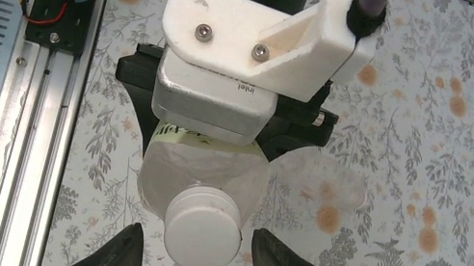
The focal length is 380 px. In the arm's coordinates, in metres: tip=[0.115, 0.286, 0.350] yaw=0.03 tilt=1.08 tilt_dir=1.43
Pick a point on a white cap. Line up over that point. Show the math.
White cap: pixel (201, 229)
Spot straight below the gripper: (196, 236)
Offset right in the image ≈ -0.001 m
Offset up in the image ≈ 0.001 m
Image right, in the arm's axes = (cos(yaw), sin(yaw)) = (cos(0.03), sin(0.03)) = (1.000, 0.030)
Image up, in the arm's axes = (-sin(yaw), cos(yaw)) = (-0.030, 1.000)
Move = offset right × image right + offset up × image up = -0.001 × (1.000, 0.030) + 0.001 × (-0.030, 1.000) = (-0.001, 0.001) m
Target = tip + move = (0.115, 0.286) + (-0.001, 0.001) = (0.114, 0.287) m
Distance to move = √((-0.001)² + 0.001²) = 0.001 m
Already lined up (within 0.02 m)? 0.001 < 0.02, so yes
